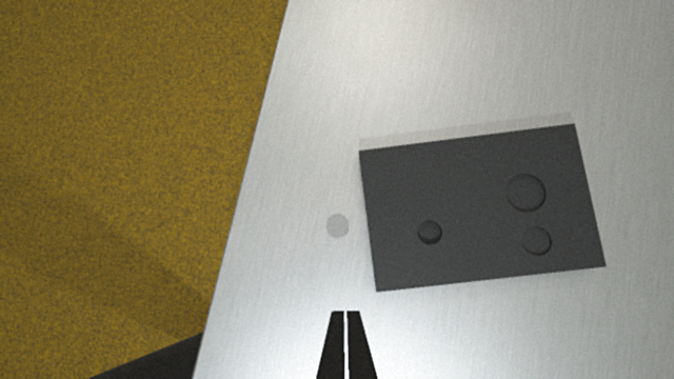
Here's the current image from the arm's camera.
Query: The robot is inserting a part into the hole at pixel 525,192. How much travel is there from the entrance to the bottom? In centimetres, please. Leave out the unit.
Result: 0.4
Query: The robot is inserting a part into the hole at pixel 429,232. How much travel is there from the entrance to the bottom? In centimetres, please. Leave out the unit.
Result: 0.7
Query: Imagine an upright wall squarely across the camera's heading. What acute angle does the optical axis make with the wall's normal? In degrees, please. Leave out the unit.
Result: 79
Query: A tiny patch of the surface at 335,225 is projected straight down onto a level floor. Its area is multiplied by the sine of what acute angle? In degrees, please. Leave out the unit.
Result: 90
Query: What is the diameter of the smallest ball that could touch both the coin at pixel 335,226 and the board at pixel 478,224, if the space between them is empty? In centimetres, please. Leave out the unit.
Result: 1.5
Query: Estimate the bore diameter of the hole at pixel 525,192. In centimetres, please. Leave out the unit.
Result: 3.0
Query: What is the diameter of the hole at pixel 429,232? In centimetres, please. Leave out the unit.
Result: 1.9
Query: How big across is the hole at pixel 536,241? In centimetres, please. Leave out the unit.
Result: 2.2
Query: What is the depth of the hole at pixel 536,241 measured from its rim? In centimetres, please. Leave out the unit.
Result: 0.3
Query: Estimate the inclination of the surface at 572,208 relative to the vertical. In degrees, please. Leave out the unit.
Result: 90
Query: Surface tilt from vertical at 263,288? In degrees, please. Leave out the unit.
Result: 90
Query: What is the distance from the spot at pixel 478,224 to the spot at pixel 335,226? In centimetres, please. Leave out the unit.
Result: 11.2
